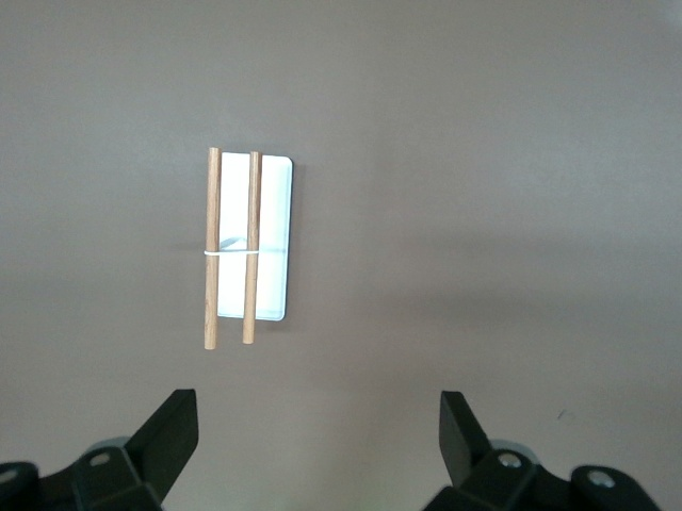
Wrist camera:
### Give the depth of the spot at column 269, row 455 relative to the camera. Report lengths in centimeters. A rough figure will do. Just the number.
67

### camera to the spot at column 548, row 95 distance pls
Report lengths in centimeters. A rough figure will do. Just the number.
58

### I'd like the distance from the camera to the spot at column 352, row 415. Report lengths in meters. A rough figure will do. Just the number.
0.66

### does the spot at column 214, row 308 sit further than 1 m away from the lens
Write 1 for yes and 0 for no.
0

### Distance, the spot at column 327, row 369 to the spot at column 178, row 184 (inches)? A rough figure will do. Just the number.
14

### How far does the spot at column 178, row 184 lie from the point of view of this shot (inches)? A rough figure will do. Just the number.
24

